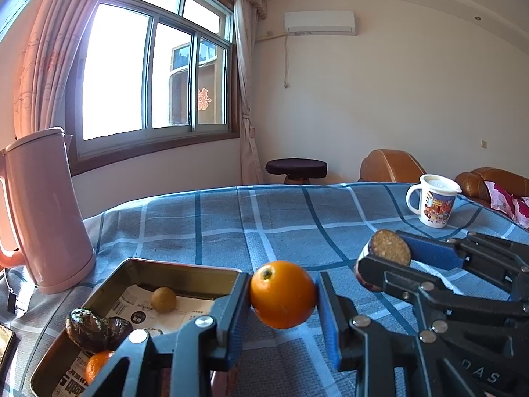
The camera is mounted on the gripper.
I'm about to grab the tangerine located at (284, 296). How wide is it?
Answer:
3.1 cm wide.
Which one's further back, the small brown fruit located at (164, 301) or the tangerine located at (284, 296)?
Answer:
The small brown fruit sits farther back.
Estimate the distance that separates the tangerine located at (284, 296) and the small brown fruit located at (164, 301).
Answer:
The distance is about 16.6 cm.
